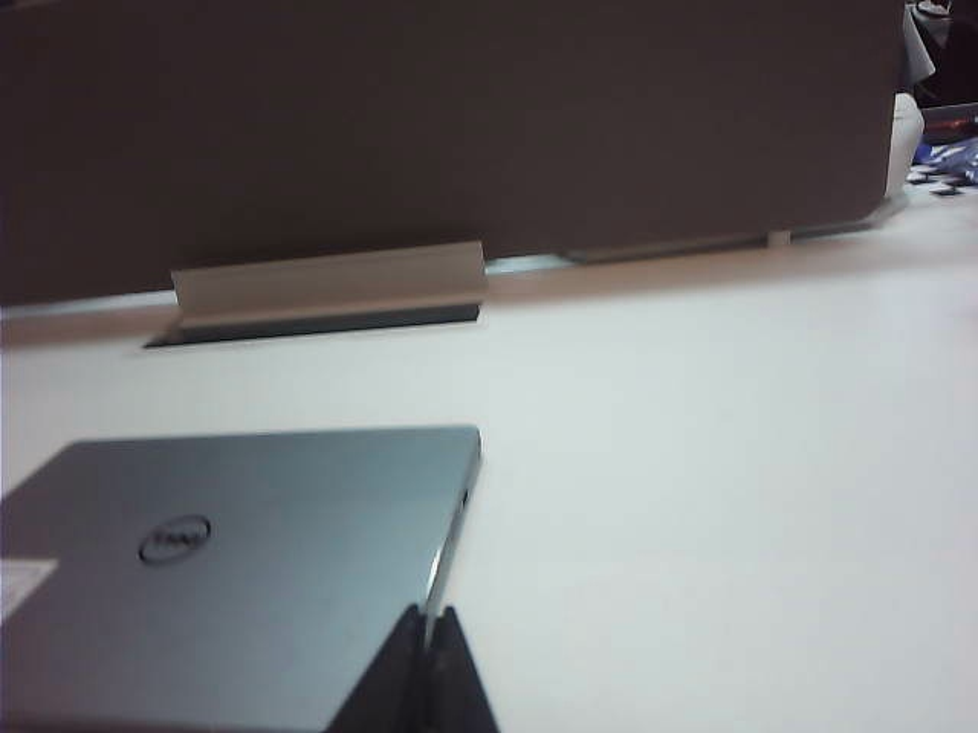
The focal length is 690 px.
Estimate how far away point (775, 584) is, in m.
0.35
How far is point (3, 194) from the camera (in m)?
0.83
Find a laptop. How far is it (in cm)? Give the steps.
Location: (229, 590)
Edges: (40, 579), (446, 579)
Apparent size = 446 - 40 = 406 px
Actual size ≈ 23.5 cm
Distance from the camera = focal length × actual size / apparent size = 690 × 23.5 / 406 = 39.9 cm
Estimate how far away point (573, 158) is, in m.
0.73
